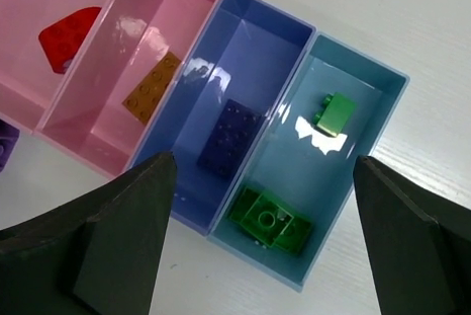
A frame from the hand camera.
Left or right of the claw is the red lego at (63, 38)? left
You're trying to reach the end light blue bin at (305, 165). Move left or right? right
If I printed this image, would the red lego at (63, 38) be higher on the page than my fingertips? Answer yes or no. Yes.
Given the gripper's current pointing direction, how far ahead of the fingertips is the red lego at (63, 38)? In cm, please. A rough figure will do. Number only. 18
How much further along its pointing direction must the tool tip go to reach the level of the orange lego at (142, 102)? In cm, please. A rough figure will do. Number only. 15
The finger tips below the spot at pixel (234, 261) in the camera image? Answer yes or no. No.
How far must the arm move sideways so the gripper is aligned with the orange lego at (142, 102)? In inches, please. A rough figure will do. 4 left
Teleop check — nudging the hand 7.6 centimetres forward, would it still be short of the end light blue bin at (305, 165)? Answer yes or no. Yes.
